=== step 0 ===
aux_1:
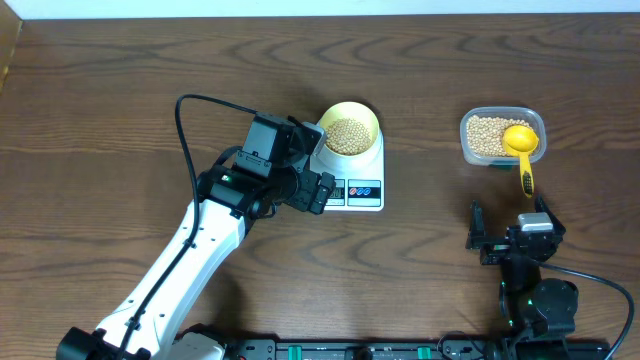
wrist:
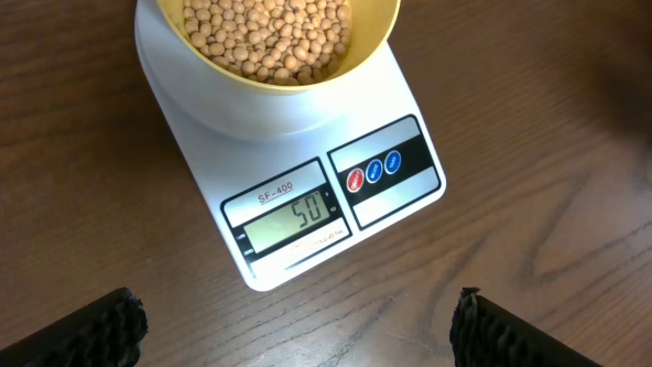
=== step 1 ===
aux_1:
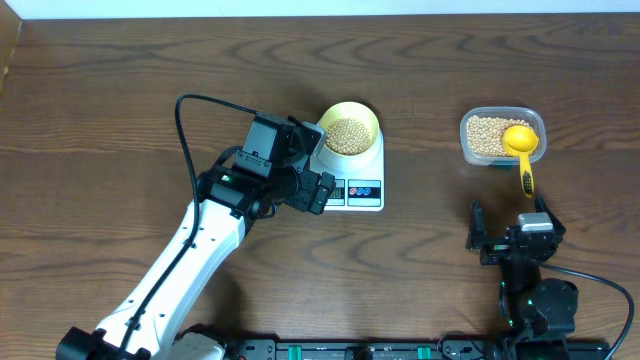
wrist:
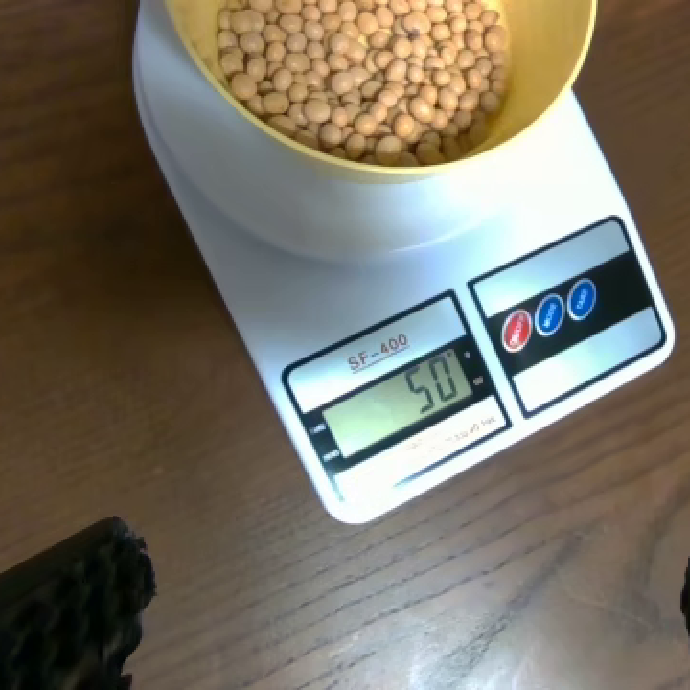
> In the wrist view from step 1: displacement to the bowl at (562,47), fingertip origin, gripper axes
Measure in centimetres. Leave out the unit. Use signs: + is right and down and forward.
(+4, -7, +14)
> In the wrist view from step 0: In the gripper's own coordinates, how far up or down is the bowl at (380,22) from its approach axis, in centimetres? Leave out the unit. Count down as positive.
-7
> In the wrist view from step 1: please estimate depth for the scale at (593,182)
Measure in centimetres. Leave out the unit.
24
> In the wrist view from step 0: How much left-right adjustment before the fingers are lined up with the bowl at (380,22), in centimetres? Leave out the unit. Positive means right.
+4
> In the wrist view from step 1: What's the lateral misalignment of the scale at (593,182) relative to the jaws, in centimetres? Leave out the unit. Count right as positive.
+6
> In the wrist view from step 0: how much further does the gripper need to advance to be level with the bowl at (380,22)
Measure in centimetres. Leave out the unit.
14
